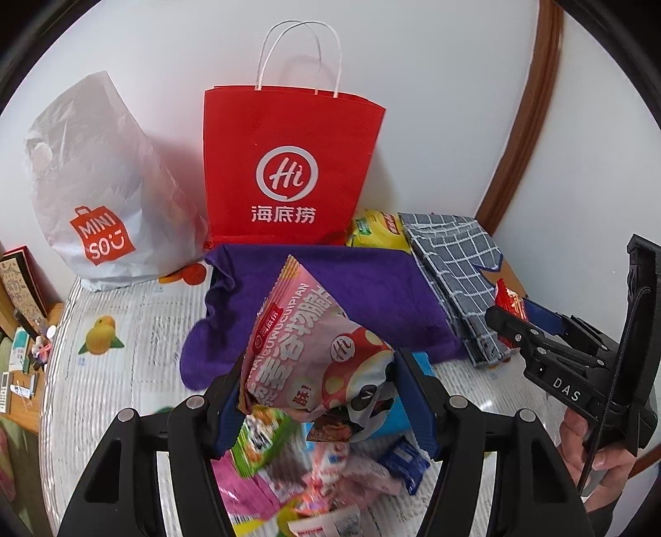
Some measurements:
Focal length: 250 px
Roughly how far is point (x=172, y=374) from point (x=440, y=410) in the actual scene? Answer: about 29.5 centimeters
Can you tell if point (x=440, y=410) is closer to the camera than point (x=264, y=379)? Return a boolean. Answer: true
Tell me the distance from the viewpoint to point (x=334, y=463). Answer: about 17.1 centimeters
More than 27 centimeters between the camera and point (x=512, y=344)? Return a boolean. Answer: false
